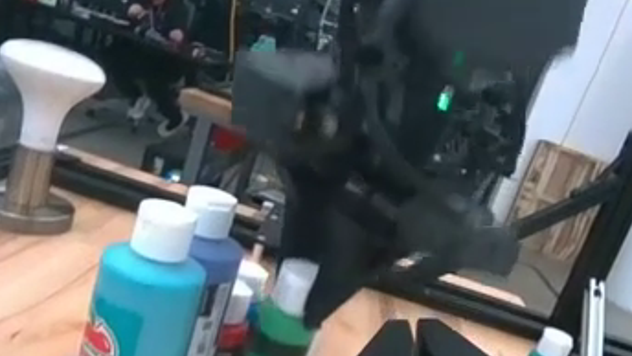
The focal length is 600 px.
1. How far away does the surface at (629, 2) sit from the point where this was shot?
398 centimetres.
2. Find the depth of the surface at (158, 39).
377 centimetres.
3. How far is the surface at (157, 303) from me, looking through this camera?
28 centimetres.
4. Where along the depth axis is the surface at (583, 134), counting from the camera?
416 centimetres.
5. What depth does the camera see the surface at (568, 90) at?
413 centimetres.
